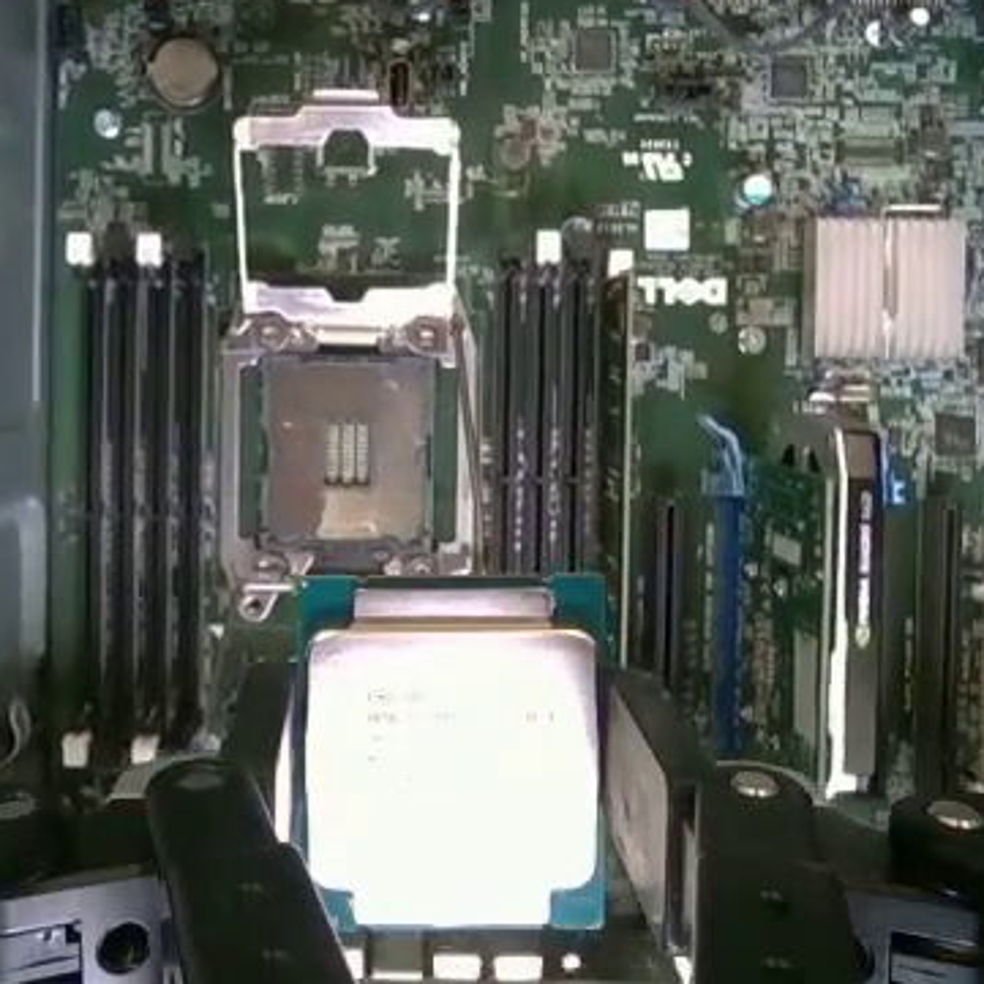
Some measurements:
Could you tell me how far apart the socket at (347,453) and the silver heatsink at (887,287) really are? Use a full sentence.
As the crow flies, the socket at (347,453) to the silver heatsink at (887,287) is 165 millimetres.
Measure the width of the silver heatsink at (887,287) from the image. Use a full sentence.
The silver heatsink at (887,287) is approximately 48 millimetres in width.
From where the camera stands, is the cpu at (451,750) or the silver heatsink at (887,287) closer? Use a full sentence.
Checking the cpu at (451,750) against the silver heatsink at (887,287), the one with less depth is the cpu.
